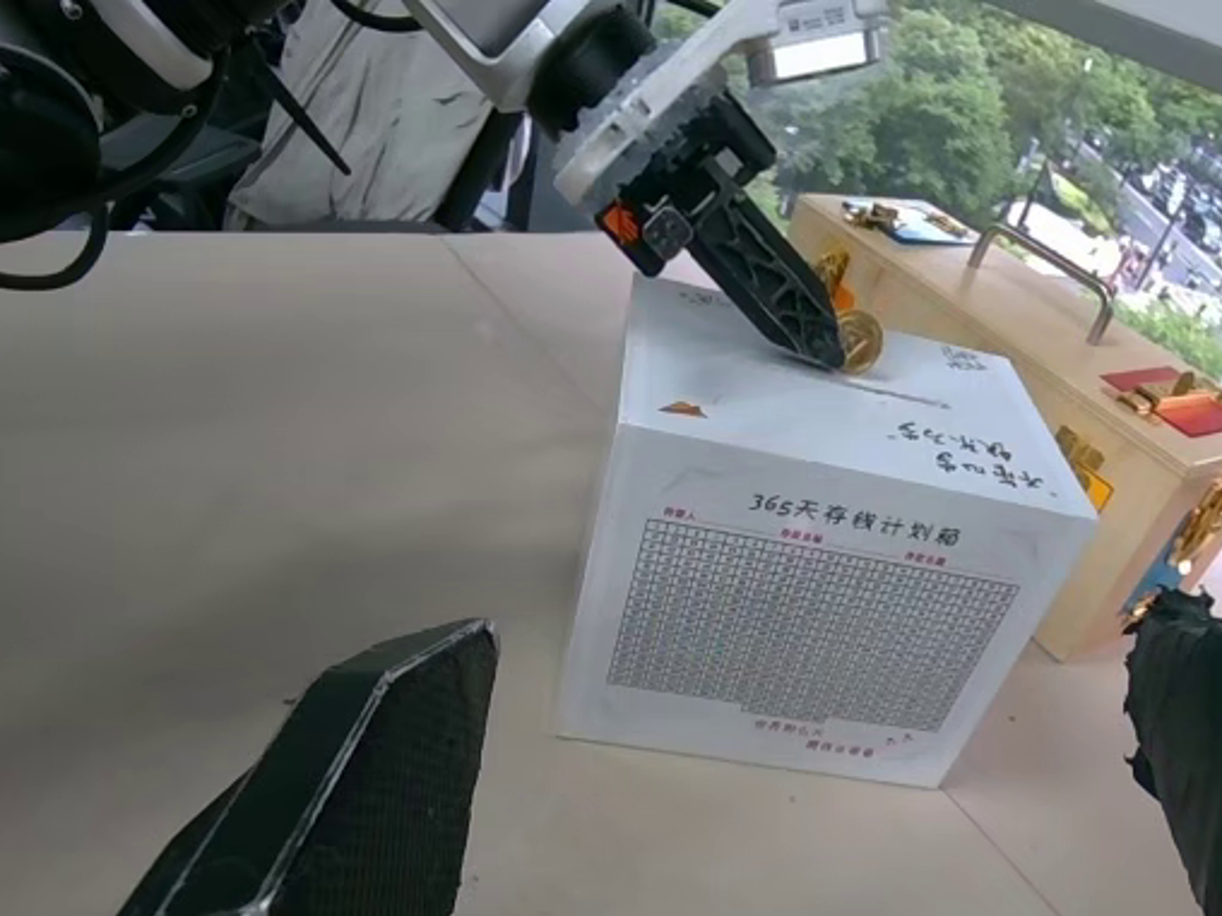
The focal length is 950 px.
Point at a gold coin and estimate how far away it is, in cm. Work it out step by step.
Pixel: (859, 330)
Edges: (858, 312), (865, 371)
Size in the image = sqrt((865 - 858)^2 + (371 - 312)^2) = 59 px
Real size ≈ 2.4 cm
Depth = focal length * real size / size in the image = 950 * 2.4 / 59 = 38.6 cm
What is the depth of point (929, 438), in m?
0.33
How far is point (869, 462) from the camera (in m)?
0.31
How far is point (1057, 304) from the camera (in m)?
0.51
